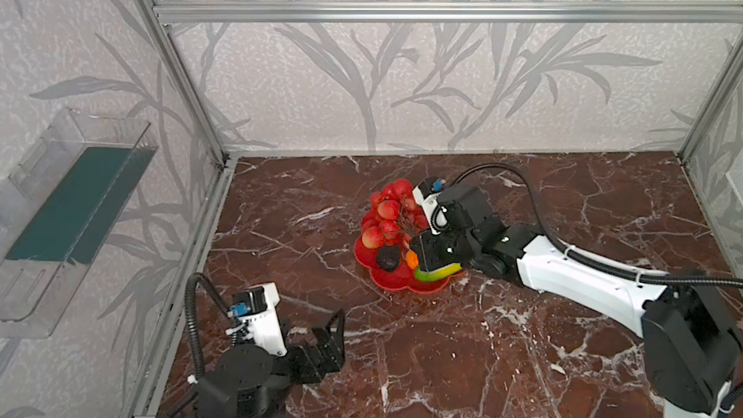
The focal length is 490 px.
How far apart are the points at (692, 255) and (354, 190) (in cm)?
76.8
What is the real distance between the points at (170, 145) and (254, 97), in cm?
21.0
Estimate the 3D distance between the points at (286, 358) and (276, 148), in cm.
76.0
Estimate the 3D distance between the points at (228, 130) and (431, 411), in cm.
82.4
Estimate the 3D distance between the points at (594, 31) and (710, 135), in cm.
42.0
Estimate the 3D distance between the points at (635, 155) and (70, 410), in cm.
126.7
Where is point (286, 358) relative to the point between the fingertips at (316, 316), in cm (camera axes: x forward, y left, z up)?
-10.4, 1.3, -2.7
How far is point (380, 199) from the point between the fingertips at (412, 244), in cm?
11.6
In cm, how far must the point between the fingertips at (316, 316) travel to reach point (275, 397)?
15.3
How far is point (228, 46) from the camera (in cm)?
103.5
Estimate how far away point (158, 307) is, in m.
1.01
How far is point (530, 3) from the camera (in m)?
0.98
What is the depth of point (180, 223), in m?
1.11
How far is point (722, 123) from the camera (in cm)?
115.2
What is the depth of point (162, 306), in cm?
102.7
